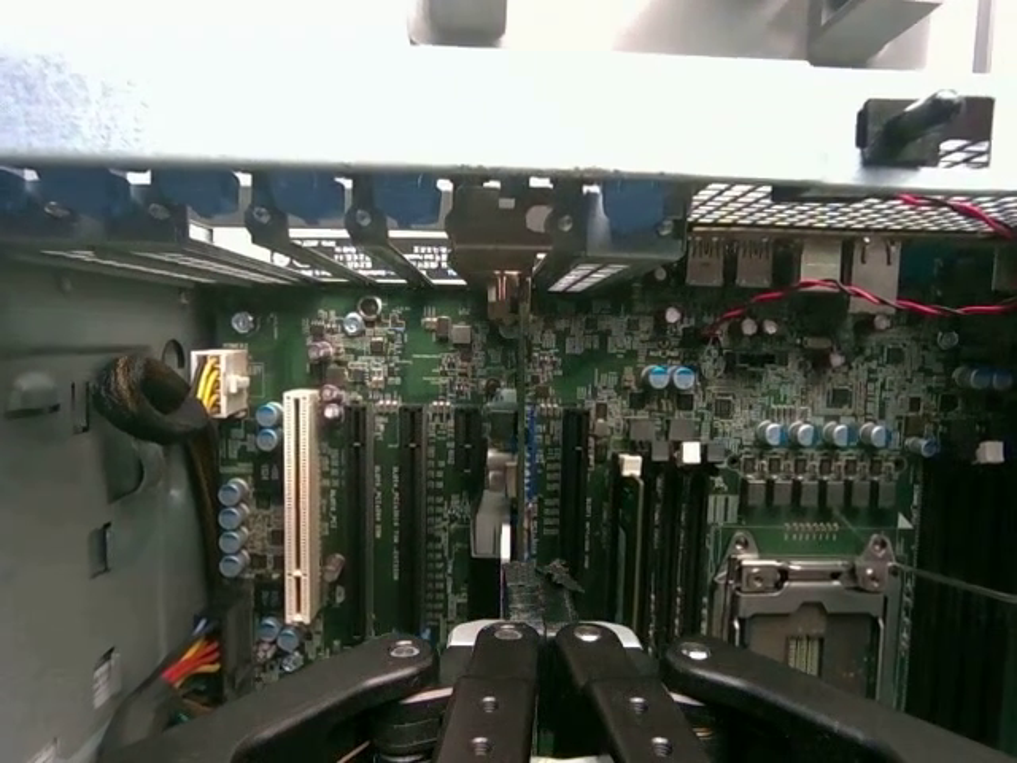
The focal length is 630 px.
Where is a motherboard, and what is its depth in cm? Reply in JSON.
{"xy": [696, 445], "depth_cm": 22.3}
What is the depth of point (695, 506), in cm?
23.9
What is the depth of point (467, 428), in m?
0.233
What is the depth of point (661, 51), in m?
0.246
